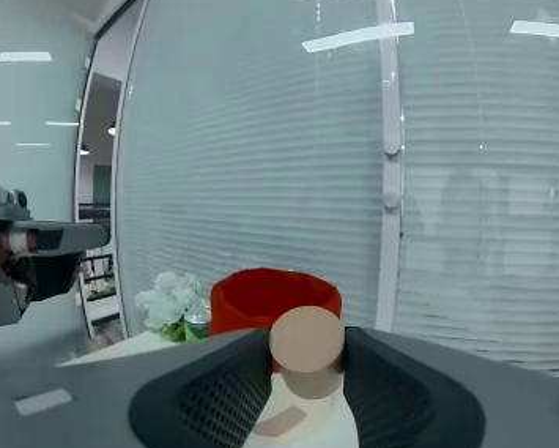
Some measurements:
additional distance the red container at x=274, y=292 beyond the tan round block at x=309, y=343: 0.301 m.
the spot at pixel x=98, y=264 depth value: 1.925 m.
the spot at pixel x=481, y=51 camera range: 0.272 m.
